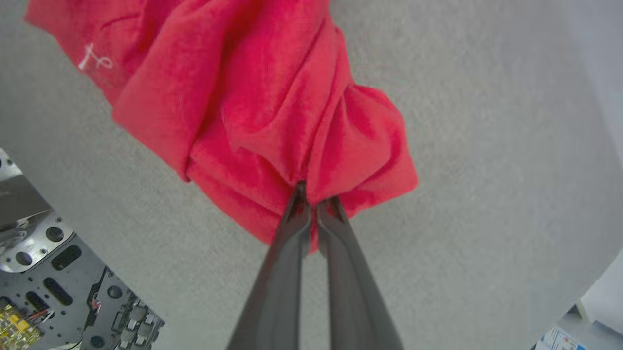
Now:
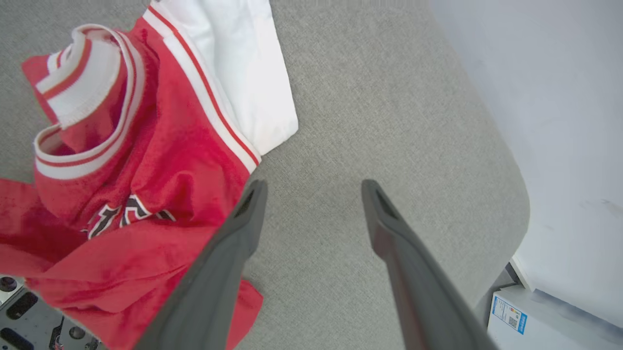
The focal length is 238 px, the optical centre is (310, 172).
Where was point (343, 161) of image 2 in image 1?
[441, 126]
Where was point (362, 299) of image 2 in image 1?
[441, 298]
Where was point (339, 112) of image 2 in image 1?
[444, 66]
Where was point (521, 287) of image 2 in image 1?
[577, 316]
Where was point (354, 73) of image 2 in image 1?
[464, 23]
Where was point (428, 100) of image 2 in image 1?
[540, 68]
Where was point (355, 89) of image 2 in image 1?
[463, 41]
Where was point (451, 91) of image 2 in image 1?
[565, 62]
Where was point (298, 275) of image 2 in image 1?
[373, 257]
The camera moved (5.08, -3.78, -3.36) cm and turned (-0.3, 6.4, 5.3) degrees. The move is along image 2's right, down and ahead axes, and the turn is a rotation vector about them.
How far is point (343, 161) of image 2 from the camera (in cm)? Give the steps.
Match in image 1: (441, 126)
Lens distortion: small
With the camera's turn undone = (441, 126) rotated by (0.3, -6.4, -5.3) degrees = (404, 117)
Disparity in x = 404 - 343 = 61 px
Pixels from centre = 404 - 310 = 94 px
Depth = (focal length * move right - pixels from centre * move ahead) / disparity = (238 * 5.08 - 94 * (-3.36)) / 61 = (1209.04 - (-315.84)) / 61 = 1524.88 / 61 = 25.0 cm
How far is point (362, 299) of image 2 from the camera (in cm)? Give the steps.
Match in image 1: (441, 298)
Lens distortion: small
With the camera's turn undone = (441, 298) rotated by (0.3, -6.4, -5.3) degrees = (418, 279)
Disparity in x = 418 - 362 = 56 px
Pixels from centre = 418 - 310 = 108 px
Depth = (focal length * move right - pixels from centre * move ahead) / disparity = (238 * 5.08 - 108 * (-3.36)) / 56 = (1209.04 - (-362.88)) / 56 = 1571.92 / 56 = 28.1 cm
